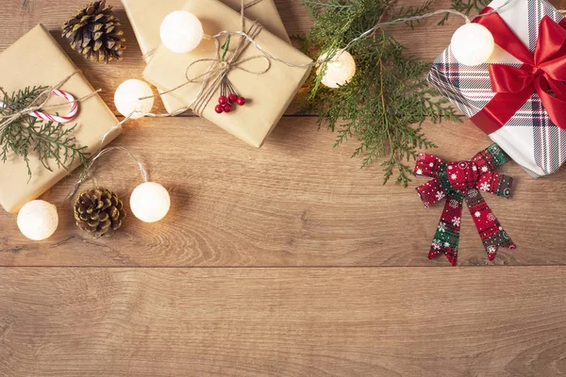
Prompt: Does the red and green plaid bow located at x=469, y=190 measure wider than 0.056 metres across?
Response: yes

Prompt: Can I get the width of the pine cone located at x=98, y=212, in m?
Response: 0.050 metres

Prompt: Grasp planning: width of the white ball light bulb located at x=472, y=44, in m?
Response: 0.038 metres

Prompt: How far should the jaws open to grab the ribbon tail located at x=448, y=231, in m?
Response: 0.022 metres

